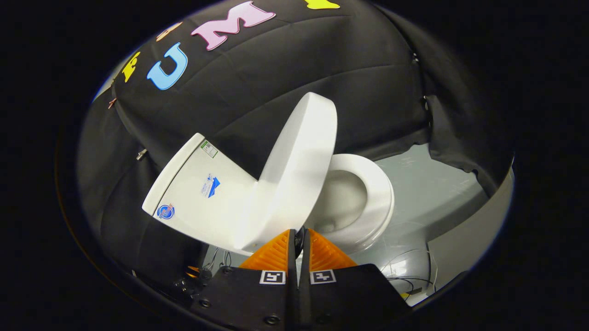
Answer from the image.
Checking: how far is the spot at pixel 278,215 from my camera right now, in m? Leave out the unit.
0.132

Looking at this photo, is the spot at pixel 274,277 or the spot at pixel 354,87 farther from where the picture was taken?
spot at pixel 354,87

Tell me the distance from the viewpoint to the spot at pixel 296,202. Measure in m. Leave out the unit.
0.131

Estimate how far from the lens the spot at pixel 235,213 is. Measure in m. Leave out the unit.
0.467

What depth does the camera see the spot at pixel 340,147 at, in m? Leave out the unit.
0.843

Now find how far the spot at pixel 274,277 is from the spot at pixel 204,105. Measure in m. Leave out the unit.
0.844

